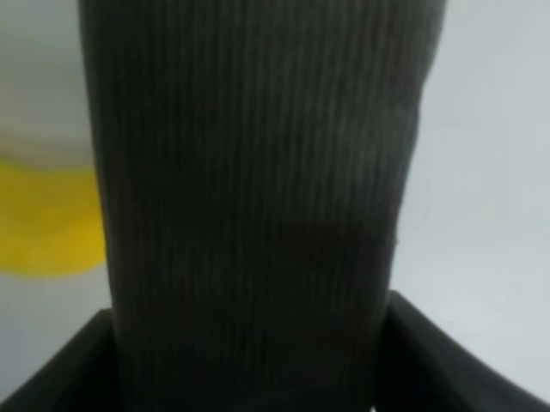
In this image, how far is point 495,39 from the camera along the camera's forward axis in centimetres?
22.0

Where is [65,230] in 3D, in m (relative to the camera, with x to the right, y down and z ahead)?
(-0.091, 0.006, 0.225)

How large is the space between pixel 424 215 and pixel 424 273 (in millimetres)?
27

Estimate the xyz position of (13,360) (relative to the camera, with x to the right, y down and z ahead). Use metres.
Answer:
(-0.124, 0.067, 0.248)

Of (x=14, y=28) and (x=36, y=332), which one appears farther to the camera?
(x=36, y=332)

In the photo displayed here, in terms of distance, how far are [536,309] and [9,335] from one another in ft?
0.795

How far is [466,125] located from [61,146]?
0.173 meters

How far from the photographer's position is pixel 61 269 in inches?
9.18

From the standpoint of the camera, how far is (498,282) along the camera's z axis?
24.0 cm

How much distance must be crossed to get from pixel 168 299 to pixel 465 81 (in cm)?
17.6

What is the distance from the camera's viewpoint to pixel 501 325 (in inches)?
9.62

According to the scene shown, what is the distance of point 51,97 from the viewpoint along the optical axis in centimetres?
22.4

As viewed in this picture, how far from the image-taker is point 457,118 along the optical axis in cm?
22.6

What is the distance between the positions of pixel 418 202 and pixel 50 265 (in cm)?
16.3

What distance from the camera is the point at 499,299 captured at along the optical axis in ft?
0.794

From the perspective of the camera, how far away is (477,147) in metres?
0.228

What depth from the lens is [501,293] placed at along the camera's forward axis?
241mm

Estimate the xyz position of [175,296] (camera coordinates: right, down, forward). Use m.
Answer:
(-0.019, 0.014, 0.095)

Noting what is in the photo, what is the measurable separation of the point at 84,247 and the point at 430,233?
0.152 meters
